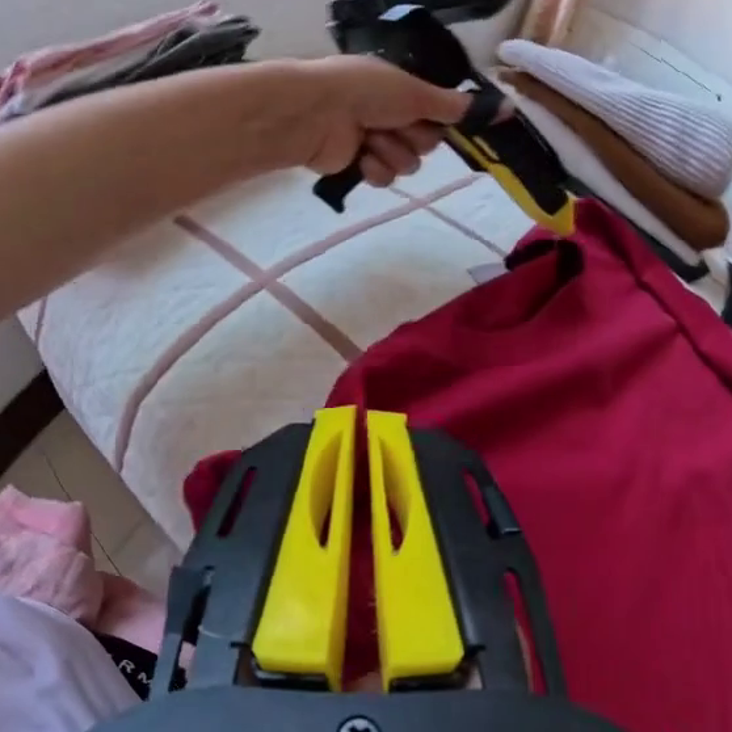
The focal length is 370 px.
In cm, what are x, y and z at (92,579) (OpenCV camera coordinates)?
(-29.4, 20.3, 27.8)

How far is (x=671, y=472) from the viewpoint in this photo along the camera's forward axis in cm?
20.3

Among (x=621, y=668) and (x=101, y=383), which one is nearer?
(x=621, y=668)

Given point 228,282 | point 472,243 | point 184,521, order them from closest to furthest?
1. point 184,521
2. point 228,282
3. point 472,243

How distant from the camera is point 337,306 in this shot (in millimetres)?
260

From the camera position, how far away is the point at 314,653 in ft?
0.165

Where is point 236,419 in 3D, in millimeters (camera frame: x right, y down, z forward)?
(-77, 29, 211)

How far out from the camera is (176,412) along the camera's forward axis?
0.216 meters

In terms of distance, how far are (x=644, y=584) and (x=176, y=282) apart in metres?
0.385

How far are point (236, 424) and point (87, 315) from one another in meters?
0.183

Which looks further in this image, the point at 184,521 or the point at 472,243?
the point at 472,243

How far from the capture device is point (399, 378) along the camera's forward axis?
0.672 feet

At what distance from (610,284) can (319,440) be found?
1.167ft

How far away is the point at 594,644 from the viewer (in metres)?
0.136

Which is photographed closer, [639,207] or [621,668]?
[621,668]

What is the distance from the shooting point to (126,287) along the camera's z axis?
26.7cm

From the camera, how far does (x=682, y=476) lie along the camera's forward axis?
202mm

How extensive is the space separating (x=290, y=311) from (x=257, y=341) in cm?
3.2

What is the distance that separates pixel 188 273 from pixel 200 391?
0.359 ft

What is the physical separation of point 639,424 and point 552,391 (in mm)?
81

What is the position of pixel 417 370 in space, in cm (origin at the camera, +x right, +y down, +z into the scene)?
(2.9, 0.2, 20.9)

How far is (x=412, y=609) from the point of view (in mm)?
59

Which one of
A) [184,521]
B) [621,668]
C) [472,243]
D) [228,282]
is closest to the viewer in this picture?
[621,668]
